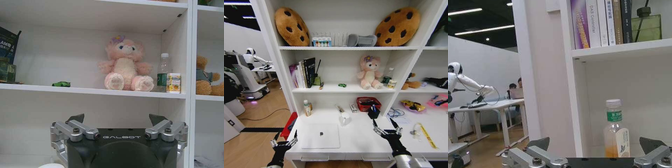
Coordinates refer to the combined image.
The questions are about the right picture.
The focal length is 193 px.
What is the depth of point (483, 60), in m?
4.884
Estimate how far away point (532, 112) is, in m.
0.784
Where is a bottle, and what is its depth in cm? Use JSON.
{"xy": [615, 130], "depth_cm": 51.2}
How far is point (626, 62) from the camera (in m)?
0.711
